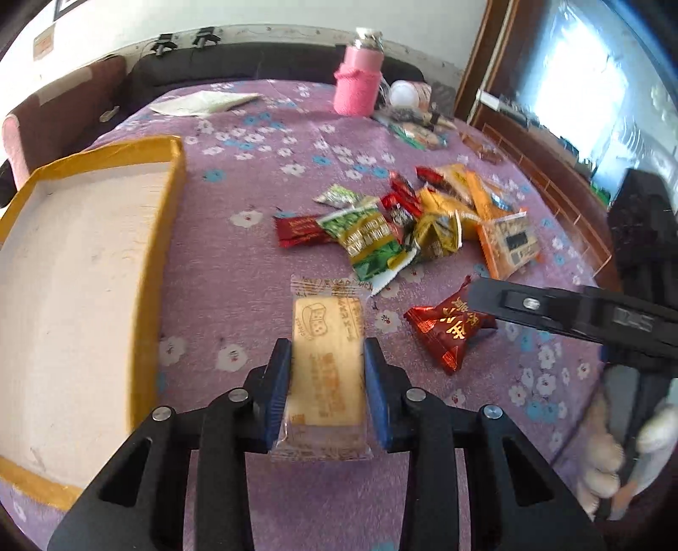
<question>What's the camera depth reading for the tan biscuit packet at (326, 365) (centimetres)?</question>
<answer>10.9 cm</answer>
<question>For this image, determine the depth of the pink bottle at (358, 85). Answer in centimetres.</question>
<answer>37.3 cm</answer>
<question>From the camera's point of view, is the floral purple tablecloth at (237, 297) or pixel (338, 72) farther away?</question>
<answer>pixel (338, 72)</answer>
